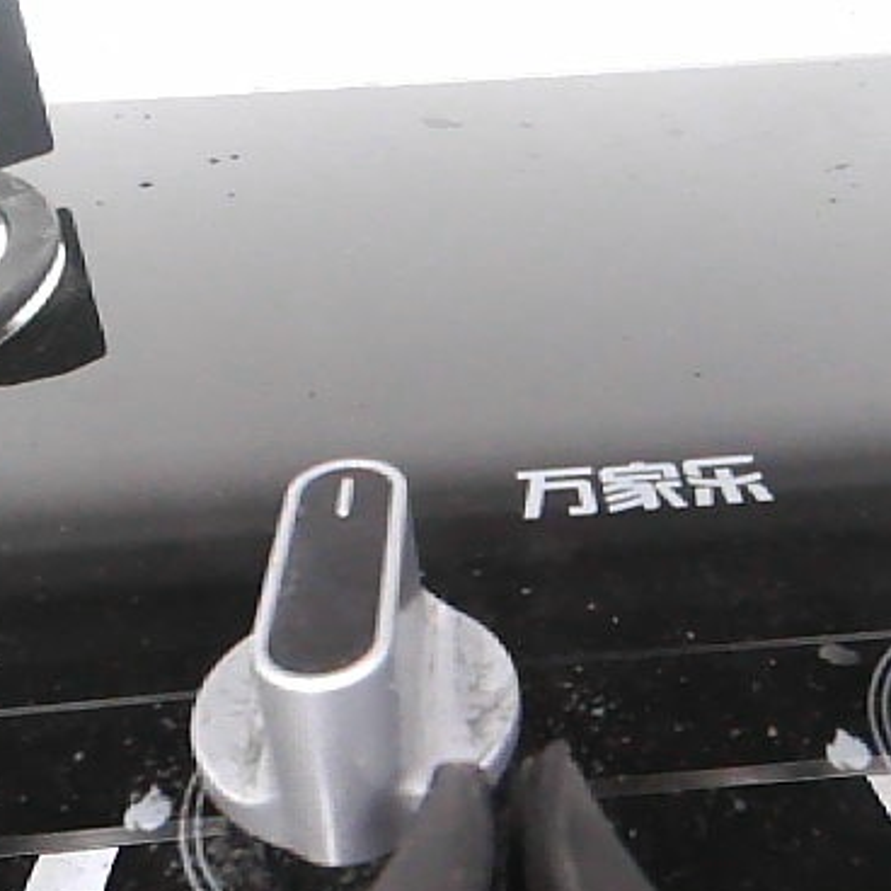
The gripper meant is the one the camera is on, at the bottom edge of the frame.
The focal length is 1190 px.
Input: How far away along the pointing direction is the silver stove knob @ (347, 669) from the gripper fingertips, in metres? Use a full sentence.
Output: The silver stove knob @ (347, 669) lies ahead of the gripper tips, along the gripper axis, by 0.022 m.
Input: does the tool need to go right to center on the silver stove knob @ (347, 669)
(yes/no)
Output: no
